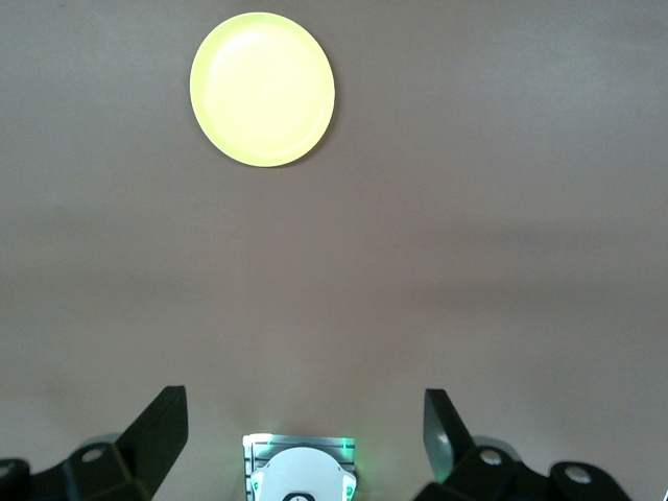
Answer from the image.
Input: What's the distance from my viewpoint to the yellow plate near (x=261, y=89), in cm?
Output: Somewhere near 52.7 centimeters.
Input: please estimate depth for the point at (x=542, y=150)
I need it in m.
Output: Roughly 0.547 meters.
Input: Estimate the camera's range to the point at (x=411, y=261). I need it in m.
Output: Depth: 0.599 meters.
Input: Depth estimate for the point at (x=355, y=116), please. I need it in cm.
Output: Looks like 53.8 centimeters.
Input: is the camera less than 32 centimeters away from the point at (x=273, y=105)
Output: no
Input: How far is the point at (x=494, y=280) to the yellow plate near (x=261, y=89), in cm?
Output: I'd say 42.9 centimeters.
